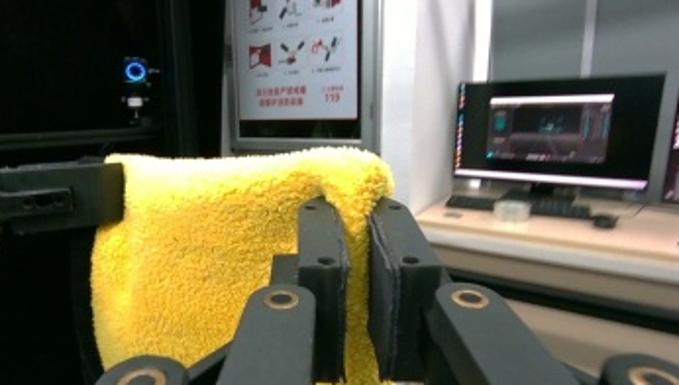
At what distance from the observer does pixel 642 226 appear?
1.252 meters

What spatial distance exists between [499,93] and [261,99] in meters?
0.848

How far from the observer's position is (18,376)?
1.295 meters

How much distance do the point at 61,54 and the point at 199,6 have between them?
426mm

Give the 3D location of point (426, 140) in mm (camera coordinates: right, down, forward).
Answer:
(281, -169, 1415)

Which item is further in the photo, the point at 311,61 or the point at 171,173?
the point at 311,61

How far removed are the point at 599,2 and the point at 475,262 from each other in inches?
40.72

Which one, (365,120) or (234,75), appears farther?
(234,75)

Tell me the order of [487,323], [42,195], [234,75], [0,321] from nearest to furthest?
[487,323] < [42,195] < [0,321] < [234,75]

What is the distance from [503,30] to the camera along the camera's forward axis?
1.730 m

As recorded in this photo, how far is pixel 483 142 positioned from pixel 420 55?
0.482 meters

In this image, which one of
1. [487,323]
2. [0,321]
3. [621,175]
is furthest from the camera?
[621,175]

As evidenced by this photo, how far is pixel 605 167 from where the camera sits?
1.422 m

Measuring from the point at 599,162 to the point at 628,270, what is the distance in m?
0.484

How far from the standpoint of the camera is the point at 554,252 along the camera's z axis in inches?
44.94

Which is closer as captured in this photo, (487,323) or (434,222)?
(487,323)

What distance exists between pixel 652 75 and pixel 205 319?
157.9cm

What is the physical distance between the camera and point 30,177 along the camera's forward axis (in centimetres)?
15.3

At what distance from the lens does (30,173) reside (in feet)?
0.502

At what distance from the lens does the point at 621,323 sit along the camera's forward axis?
828 millimetres

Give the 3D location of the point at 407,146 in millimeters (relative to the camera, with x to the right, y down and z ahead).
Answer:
(204, -140, 1319)

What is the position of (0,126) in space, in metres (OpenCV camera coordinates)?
(-0.883, -0.173, 1.053)

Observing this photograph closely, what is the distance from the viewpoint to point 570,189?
159.2 centimetres
